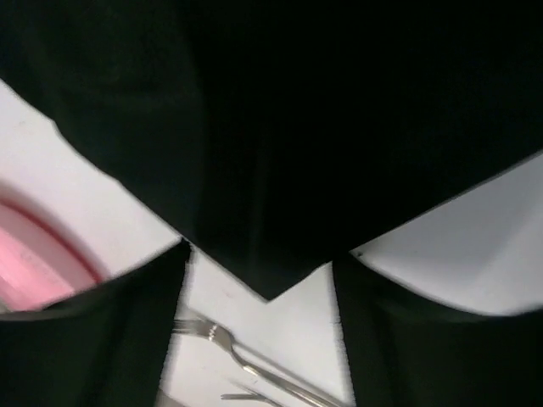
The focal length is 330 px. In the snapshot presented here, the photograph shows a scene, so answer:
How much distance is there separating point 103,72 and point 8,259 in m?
0.305

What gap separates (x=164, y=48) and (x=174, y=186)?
6.4 cm

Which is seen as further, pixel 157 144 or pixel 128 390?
pixel 157 144

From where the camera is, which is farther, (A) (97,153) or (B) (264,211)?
(A) (97,153)

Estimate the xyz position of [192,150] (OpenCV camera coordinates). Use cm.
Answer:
(-3.4, -2.4, 14.1)

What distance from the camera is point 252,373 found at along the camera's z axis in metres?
0.262

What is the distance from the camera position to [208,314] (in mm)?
238

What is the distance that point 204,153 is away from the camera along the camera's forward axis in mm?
139

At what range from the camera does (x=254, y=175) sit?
0.439ft

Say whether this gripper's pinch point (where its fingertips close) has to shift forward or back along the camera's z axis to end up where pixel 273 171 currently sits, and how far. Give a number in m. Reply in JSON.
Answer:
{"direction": "back", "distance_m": 0.020}

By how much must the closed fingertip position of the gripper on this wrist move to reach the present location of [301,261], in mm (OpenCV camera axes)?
(20, 8, 2)

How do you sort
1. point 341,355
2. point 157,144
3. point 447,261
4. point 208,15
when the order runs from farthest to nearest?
1. point 341,355
2. point 157,144
3. point 447,261
4. point 208,15

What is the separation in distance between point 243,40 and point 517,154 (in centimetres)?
8.6

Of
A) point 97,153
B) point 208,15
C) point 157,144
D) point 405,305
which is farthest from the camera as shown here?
point 97,153

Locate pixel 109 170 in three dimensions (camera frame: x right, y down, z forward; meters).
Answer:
(-0.087, -0.019, 0.177)

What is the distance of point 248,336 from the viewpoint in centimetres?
23.3

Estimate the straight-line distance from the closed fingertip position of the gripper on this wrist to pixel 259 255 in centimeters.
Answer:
1.3

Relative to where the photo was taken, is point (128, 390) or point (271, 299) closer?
point (128, 390)

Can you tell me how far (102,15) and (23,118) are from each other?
10.3 cm

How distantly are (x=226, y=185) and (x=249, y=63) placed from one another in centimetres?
5.4

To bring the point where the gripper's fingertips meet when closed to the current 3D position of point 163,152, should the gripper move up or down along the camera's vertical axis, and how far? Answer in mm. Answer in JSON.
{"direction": "up", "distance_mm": 41}

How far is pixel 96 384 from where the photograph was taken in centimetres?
7.1

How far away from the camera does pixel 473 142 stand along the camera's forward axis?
0.093 meters

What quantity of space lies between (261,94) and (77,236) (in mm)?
208

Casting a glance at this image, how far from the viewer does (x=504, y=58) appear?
79 millimetres

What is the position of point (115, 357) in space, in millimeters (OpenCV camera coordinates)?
(-37, 36, 78)

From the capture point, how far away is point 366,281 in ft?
0.312
